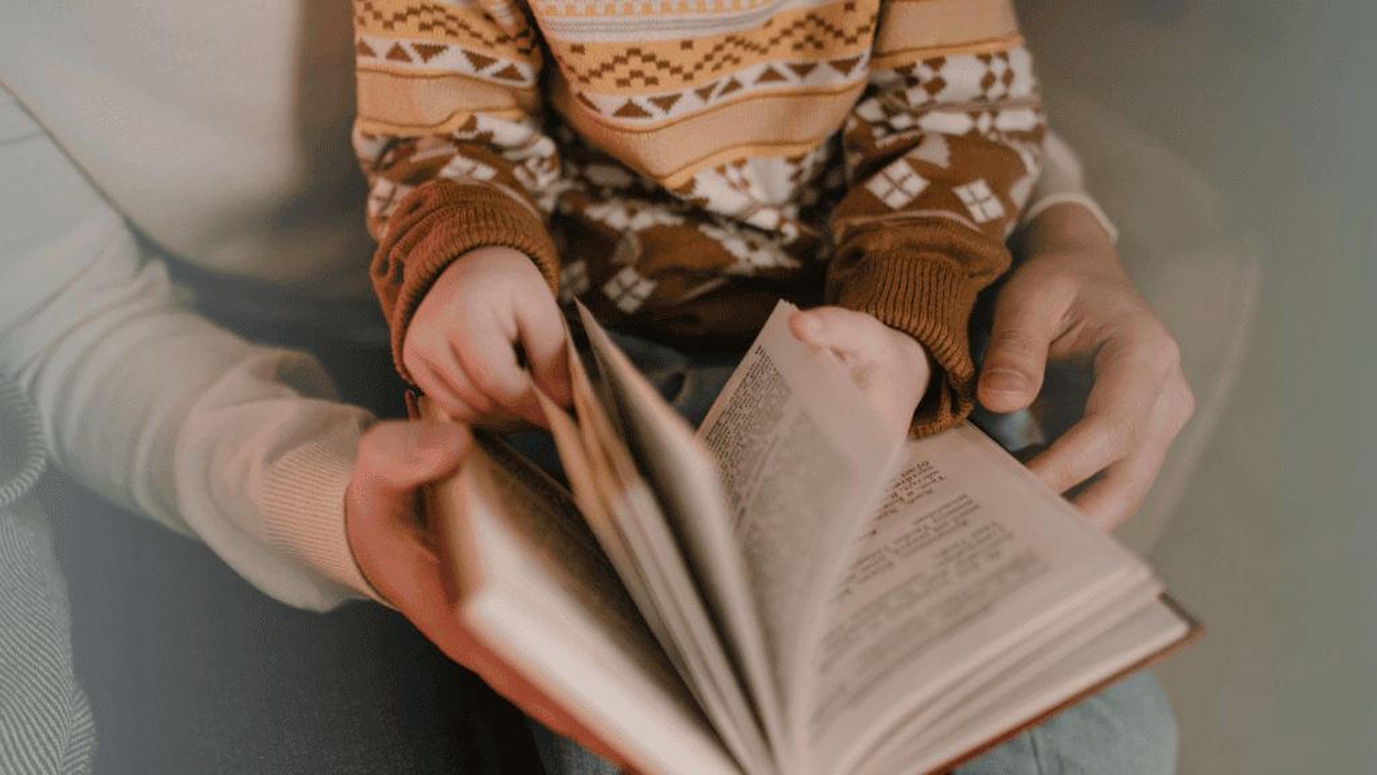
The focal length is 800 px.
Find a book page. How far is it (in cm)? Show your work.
Position in the image: (694, 517)
Edges: (586, 311), (781, 744)
Span in pixels = √((781 - 586)² + (744 - 311)²) = 475 px
True span ≈ 14.0 cm
Distance from the camera = focal length · true span / span in pixels = 800 · 14.0 / 475 = 23.6 cm
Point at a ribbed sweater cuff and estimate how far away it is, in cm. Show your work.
Position in the image: (447, 240)
Edges: (374, 284), (523, 206)
Span in pixels = √((523 - 374)² + (284 - 206)²) = 168 px
True span ≈ 8.0 cm
Distance from the camera = focal length · true span / span in pixels = 800 · 8.0 / 168 = 38.1 cm
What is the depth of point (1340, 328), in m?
0.447
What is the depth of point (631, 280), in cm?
45.6
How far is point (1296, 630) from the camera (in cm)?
49.0
